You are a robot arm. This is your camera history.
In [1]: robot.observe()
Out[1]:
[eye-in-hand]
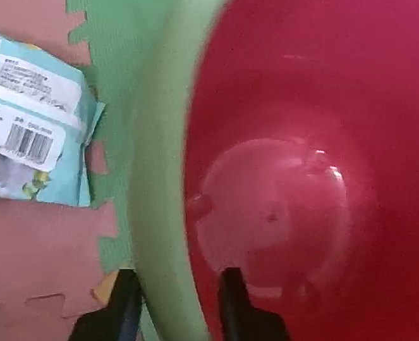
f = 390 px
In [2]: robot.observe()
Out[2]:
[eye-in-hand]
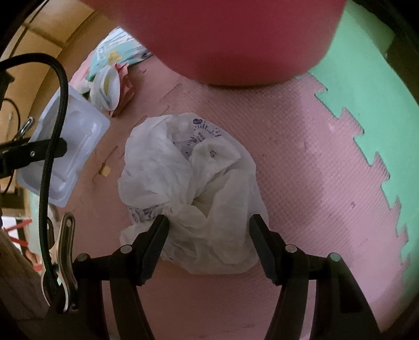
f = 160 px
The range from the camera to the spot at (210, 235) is 9.5 centimetres.
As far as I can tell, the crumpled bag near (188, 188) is 9.8 centimetres from the camera.
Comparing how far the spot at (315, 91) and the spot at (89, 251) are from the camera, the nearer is the spot at (315, 91).
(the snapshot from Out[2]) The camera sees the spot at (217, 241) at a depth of 9.5 centimetres.
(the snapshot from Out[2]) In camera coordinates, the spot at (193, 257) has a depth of 10.1 centimetres.
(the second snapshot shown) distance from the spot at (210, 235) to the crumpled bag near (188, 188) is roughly 3.1 centimetres
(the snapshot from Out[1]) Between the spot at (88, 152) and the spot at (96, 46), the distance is 10.9 centimetres.
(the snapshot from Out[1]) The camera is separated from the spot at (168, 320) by 9.5 centimetres.
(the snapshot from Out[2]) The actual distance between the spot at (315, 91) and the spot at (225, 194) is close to 13.8 centimetres.
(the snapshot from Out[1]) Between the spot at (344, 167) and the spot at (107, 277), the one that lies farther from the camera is the spot at (107, 277).
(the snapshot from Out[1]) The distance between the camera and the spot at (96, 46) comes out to 35.7 centimetres.
